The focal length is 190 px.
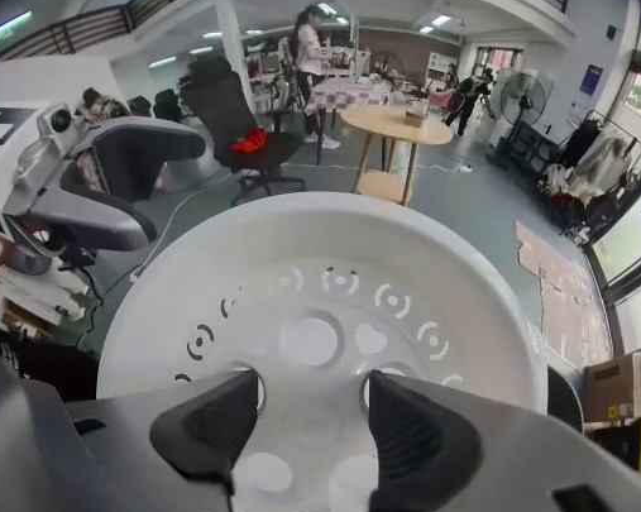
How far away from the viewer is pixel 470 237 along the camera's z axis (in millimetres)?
1585

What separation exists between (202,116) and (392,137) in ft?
4.273

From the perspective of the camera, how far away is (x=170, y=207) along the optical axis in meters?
1.898

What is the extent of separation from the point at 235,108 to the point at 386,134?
1.281 m

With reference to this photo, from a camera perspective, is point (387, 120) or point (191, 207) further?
point (191, 207)

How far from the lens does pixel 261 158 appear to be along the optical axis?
53.20 inches

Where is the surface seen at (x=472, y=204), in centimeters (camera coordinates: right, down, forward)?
(174.1, -63.8, 190.7)

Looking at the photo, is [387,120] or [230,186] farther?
[230,186]

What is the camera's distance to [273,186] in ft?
6.459

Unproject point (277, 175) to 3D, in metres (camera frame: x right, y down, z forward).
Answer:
(-0.427, -0.830, 1.883)

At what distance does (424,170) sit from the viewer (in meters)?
2.317

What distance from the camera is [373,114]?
103.0 cm

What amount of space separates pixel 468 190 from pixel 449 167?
56.6cm

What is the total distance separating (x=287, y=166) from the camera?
2262mm

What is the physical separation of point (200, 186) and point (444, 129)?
2.483 meters

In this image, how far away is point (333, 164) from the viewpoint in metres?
2.261

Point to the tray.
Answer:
(320, 292)
